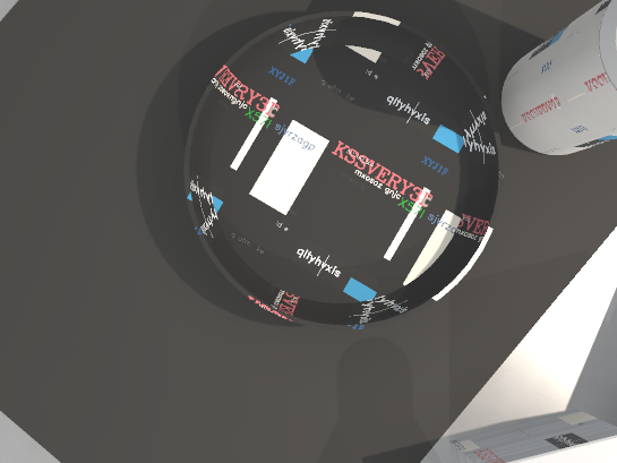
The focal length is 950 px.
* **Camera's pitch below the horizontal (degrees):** 86
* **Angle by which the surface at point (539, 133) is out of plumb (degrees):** 0
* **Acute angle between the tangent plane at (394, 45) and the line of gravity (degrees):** 31
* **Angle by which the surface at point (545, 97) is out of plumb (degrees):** 0
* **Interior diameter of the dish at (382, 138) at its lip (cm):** 14
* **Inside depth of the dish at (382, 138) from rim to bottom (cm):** 2
